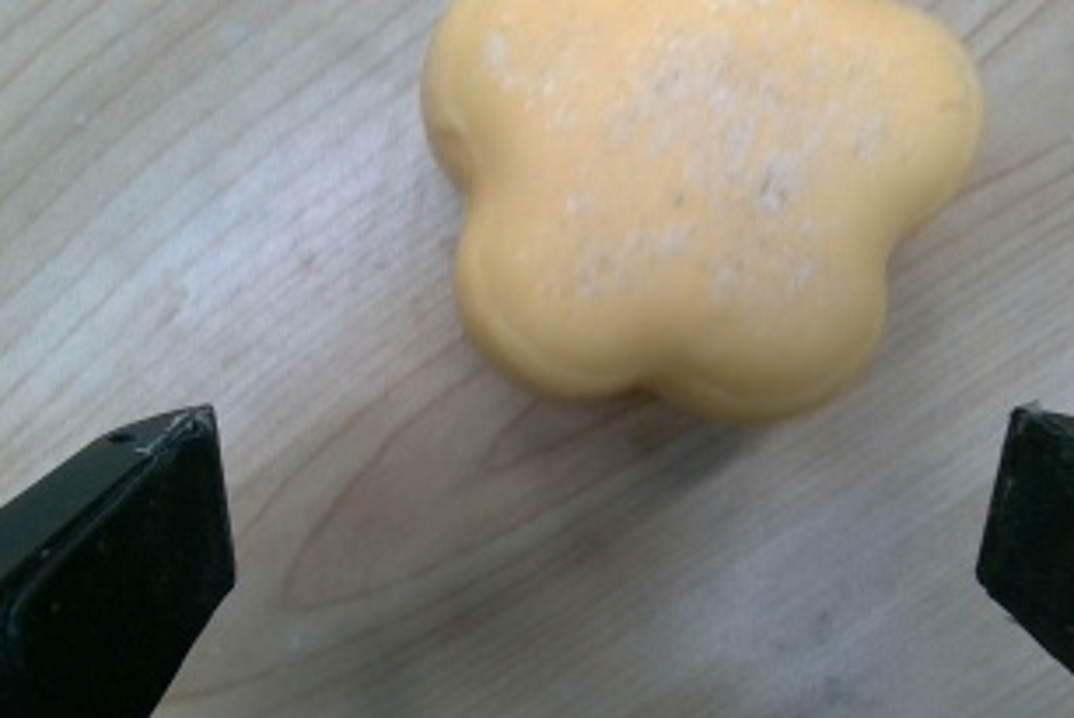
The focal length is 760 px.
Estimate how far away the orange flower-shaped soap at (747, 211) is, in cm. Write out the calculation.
Actual span ~ 5.3 cm
Edge pixels: (463, 211), (939, 211)
Apparent span = 939 - 463 = 476 px
Distance = focal length * actual span / apparent span = 760 * 5.3 / 476 = 8.5 cm
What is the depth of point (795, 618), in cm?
11.9
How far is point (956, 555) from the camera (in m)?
0.118
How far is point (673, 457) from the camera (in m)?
0.117
